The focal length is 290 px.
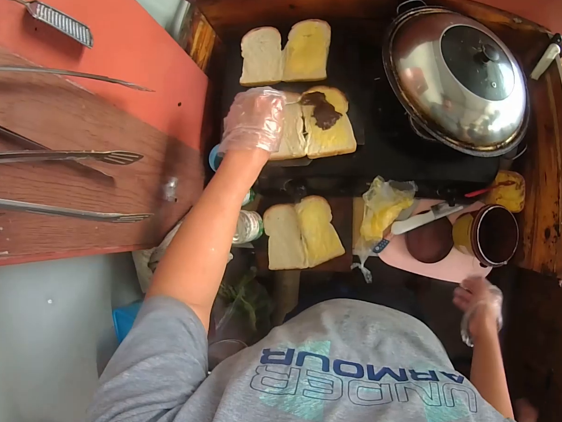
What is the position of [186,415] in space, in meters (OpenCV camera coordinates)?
(-0.082, 0.160, 0.180)

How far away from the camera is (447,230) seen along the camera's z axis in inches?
23.98

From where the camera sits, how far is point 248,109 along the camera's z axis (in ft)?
1.311

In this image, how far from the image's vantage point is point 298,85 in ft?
2.010

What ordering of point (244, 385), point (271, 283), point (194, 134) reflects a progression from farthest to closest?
point (271, 283)
point (194, 134)
point (244, 385)

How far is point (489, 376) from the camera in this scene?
33.6 centimetres

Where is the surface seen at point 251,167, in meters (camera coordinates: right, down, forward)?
(-0.041, -0.061, 0.399)

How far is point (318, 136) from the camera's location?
0.533 meters

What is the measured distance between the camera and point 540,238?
44.0 centimetres

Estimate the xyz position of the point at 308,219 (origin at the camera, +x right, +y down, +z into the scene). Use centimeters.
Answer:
(6.3, 2.0, 66.3)

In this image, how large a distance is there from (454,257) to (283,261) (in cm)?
42.8

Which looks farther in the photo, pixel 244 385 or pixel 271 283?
pixel 271 283

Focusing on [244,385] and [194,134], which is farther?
[194,134]

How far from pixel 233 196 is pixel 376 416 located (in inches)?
12.38

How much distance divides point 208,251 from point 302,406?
0.235 meters

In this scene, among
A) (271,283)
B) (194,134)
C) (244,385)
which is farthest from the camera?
(271,283)

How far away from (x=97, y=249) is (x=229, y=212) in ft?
0.664

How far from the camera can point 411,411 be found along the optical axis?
0.193 meters

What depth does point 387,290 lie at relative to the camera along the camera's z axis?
4.238 ft

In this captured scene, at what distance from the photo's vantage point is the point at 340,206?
668 millimetres

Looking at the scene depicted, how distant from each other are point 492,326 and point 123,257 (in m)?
0.730

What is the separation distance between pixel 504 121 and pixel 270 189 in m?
0.565
